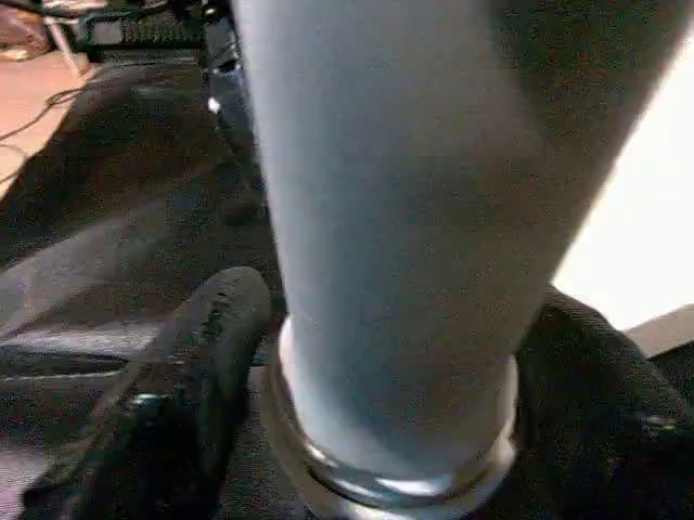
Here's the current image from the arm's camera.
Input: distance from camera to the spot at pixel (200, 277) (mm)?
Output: Approximately 194 millimeters.
